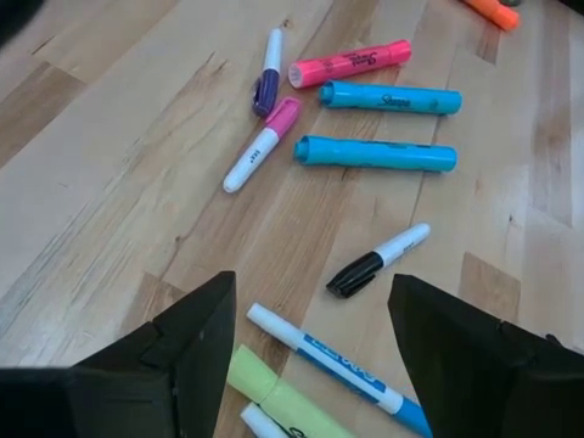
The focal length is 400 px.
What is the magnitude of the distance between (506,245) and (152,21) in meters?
0.300

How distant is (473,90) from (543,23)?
209mm

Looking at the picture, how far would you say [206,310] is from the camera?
79 millimetres

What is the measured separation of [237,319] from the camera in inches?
7.92

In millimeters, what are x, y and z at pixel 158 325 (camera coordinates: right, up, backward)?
(-25, -20, -72)

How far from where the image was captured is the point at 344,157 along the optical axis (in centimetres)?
25.9

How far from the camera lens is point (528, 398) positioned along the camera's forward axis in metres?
0.058

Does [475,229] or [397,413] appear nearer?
[397,413]

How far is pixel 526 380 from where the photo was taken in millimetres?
58

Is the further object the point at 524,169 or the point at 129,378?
the point at 524,169

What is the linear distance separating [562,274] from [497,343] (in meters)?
0.279

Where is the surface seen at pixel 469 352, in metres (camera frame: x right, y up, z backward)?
(0.032, -0.024, -0.072)

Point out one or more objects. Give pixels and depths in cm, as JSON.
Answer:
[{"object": "black marker", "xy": [377, 258], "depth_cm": 23.2}]

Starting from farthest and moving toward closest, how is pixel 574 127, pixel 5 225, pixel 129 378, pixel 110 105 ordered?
pixel 574 127, pixel 110 105, pixel 5 225, pixel 129 378

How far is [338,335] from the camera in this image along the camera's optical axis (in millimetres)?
215

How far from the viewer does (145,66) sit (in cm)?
25.6

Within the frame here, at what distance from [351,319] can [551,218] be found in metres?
0.206

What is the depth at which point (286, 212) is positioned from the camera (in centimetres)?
24.0
